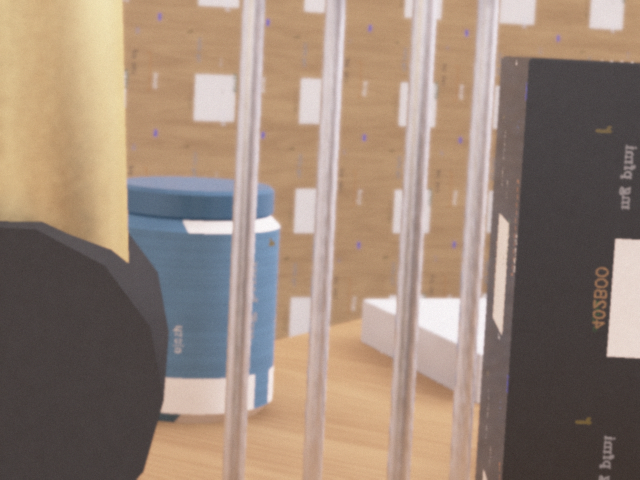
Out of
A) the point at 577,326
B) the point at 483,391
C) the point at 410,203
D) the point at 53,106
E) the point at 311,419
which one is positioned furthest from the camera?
the point at 311,419

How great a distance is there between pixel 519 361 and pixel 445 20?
11.283ft

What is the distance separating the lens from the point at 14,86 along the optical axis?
385 mm

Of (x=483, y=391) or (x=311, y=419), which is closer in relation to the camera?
(x=483, y=391)

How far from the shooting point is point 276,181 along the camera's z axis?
3635 mm

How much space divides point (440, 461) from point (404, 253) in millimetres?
198

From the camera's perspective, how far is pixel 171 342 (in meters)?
0.767

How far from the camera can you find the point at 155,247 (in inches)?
30.06

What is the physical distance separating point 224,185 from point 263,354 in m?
0.089

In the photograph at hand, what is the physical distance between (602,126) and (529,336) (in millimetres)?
52

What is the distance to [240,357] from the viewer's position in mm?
587

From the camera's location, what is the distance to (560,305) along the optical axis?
365mm

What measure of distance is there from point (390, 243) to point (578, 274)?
11.189ft

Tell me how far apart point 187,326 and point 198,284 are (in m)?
0.021

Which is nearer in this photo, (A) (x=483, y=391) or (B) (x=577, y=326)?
(B) (x=577, y=326)

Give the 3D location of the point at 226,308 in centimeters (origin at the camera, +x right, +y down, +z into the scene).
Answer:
(-4.6, 3.4, 77.0)

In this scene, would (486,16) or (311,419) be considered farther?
(311,419)

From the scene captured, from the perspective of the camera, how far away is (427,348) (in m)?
0.913

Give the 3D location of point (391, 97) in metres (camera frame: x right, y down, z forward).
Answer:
(0.170, -0.340, 3.722)

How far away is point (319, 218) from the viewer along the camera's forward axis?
661 millimetres

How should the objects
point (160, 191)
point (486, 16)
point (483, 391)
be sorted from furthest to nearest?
point (160, 191), point (486, 16), point (483, 391)

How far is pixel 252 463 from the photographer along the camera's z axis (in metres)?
0.709

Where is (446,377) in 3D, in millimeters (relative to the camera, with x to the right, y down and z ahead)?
(72, 78, 888)
